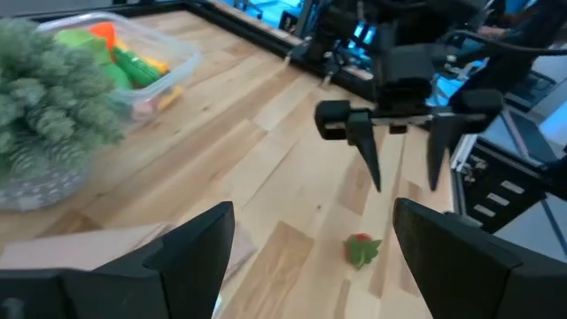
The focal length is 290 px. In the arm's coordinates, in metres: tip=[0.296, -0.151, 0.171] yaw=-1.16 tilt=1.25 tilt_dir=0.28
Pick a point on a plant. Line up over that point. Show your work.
Plant: pixel (58, 118)
Spot straight below the gripper: below the picture
Error right in the picture ≈ -0.153 m
Error up in the picture ≈ 0.103 m
Picture right, in the arm's axes = (cos(yaw), sin(yaw)) = (cos(-1.16), sin(-1.16)) = (0.399, -0.917)
Picture up, in the arm's axes = (-sin(yaw), cos(yaw)) = (0.917, 0.399)
Move = error right · picture right + error up · picture up = -0.153 · (0.399, -0.917) + 0.103 · (0.917, 0.399) = (0.033, 0.181) m
Target = tip + move = (0.296, -0.151) + (0.033, 0.181) = (0.329, 0.030) m
Length of the move = √(0.033² + 0.181²) = 0.184 m
Lined up to begin with (within 0.02 m)? 0.184 ≥ 0.02, so no
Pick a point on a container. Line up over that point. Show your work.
Container: pixel (138, 103)
Spot straight below the gripper: below the picture
Error right in the picture ≈ -0.141 m
Error up in the picture ≈ 0.221 m
Picture right, in the arm's axes = (cos(yaw), sin(yaw)) = (cos(-1.16), sin(-1.16)) = (0.399, -0.917)
Picture up, in the arm's axes = (-sin(yaw), cos(yaw)) = (0.917, 0.399)
Move = error right · picture right + error up · picture up = -0.141 · (0.399, -0.917) + 0.221 · (0.917, 0.399) = (0.146, 0.217) m
Target = tip + move = (0.296, -0.151) + (0.146, 0.217) = (0.442, 0.066) m
Length of the move = √(0.146² + 0.217²) = 0.262 m
Lined up to begin with (within 0.02 m)? 0.262 ≥ 0.02, so no
